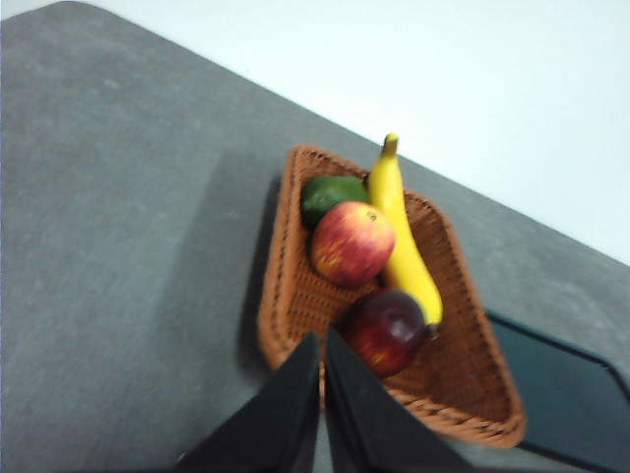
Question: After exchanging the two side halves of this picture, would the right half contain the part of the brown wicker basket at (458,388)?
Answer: No

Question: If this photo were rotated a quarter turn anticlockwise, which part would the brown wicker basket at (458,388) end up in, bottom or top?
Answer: Top

